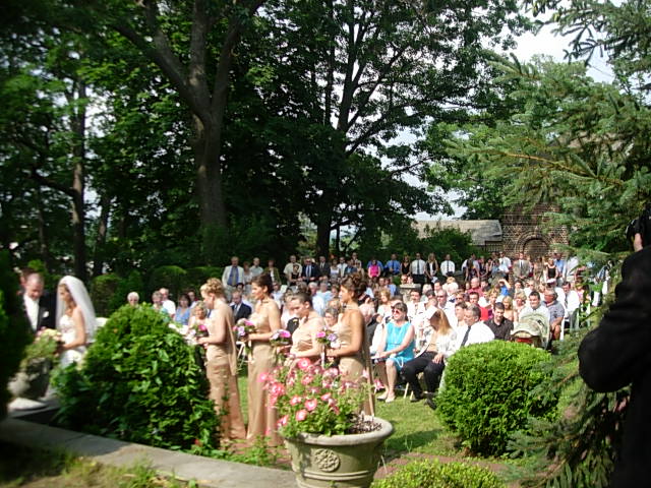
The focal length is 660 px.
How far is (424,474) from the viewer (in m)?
4.13

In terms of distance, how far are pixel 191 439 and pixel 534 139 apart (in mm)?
4315

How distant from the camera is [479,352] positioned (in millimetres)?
7609

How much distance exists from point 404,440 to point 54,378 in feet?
13.7

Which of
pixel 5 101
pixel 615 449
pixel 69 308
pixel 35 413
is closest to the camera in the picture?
pixel 615 449

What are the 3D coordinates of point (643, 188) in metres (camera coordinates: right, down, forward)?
(1.81, -0.32, 3.73)

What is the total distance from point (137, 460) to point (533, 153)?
3437mm

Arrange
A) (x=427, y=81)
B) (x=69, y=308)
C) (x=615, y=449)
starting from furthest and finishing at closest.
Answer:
(x=427, y=81) → (x=69, y=308) → (x=615, y=449)

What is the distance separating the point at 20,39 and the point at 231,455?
169 inches

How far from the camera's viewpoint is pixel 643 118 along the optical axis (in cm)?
382

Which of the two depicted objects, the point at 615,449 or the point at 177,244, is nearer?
the point at 615,449

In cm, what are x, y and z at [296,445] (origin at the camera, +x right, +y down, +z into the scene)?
(-22, 154, 498)

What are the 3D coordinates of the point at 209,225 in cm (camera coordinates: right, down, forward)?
(-402, -65, 2259)

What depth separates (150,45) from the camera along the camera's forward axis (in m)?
21.6

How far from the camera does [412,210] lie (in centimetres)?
3170

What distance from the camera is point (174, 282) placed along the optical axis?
67.1 feet

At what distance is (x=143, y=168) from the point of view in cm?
2725

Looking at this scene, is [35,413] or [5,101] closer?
[5,101]

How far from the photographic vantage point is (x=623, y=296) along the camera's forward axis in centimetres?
214

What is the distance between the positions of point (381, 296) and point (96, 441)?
10231 mm

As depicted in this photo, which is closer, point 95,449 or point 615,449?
point 615,449

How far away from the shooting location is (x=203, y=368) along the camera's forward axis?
314 inches

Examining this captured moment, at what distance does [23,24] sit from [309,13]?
75.4ft
